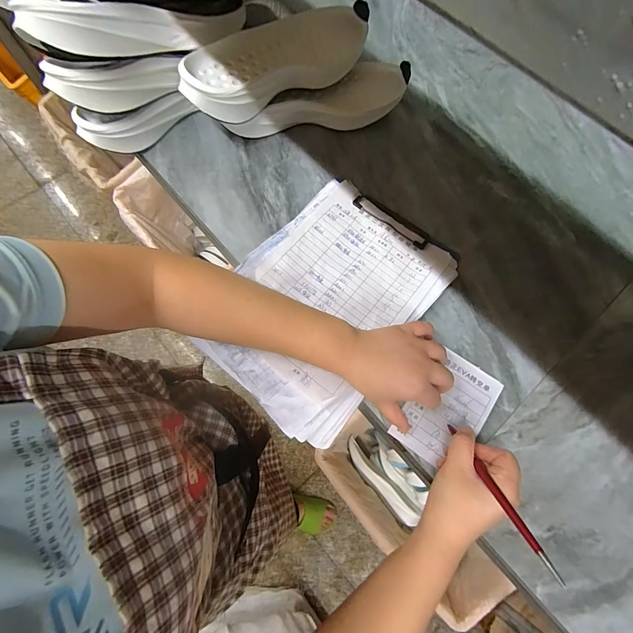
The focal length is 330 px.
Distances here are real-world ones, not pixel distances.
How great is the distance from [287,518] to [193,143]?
2.362 ft

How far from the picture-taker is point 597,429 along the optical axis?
382 mm

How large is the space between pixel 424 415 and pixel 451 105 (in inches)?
19.84

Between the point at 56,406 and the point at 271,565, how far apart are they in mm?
1239

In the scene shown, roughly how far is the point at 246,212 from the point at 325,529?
112.9 centimetres

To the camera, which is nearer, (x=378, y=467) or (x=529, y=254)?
(x=529, y=254)

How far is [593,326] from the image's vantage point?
421 millimetres

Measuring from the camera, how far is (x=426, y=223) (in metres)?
0.485

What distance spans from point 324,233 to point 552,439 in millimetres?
371

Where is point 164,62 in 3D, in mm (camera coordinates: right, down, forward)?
(-199, -333, 430)

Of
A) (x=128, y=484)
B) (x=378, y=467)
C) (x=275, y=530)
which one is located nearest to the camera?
(x=128, y=484)

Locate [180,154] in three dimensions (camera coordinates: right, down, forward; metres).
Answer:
(-0.210, -0.248, 0.504)

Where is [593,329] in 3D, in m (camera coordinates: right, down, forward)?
(0.354, 0.017, 0.420)

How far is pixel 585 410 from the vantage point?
0.388 metres

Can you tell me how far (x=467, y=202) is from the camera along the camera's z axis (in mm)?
482

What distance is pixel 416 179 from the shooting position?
49.7cm

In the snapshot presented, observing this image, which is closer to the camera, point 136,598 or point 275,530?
point 136,598

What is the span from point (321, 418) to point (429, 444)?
0.417ft

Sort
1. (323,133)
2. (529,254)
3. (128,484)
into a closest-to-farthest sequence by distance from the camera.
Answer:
1. (128,484)
2. (529,254)
3. (323,133)

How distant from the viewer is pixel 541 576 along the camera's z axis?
1.092 ft

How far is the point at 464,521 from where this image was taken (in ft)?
0.973

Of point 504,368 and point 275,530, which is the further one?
point 275,530

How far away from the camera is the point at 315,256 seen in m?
0.436
